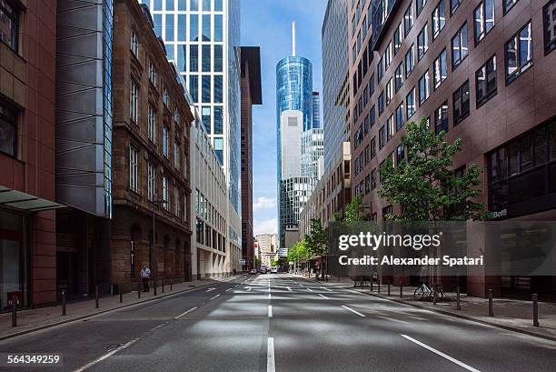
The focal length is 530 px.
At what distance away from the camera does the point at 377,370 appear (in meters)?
9.23

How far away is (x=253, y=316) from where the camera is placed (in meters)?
18.4

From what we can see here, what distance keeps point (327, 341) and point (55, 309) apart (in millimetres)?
14105

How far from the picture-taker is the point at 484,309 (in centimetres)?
2092

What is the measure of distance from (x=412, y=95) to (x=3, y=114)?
30699mm

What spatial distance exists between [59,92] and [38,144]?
606cm

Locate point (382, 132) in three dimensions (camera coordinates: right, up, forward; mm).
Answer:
(10311, 5267, 52531)

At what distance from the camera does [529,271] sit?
2859 centimetres

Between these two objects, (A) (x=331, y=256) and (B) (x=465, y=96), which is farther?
(A) (x=331, y=256)

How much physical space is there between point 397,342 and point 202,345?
14.8 ft

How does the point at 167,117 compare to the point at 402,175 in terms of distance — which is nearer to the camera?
the point at 402,175

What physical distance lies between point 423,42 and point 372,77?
18.9 m

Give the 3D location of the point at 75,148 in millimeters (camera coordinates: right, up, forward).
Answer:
(-10736, 1978, 28391)

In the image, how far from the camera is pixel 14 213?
2167cm

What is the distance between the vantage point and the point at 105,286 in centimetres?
3412

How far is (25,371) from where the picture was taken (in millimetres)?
9555

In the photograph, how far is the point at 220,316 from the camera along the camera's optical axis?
18.5 meters

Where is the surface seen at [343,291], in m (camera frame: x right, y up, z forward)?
(4.72, -7.56, 38.34)

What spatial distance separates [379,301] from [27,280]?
1653 centimetres

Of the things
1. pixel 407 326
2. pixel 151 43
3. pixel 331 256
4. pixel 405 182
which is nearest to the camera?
pixel 407 326

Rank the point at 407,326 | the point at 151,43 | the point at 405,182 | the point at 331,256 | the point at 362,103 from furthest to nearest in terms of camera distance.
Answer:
the point at 331,256, the point at 362,103, the point at 151,43, the point at 405,182, the point at 407,326

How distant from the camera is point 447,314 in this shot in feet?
65.2

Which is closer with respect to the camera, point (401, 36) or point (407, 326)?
point (407, 326)
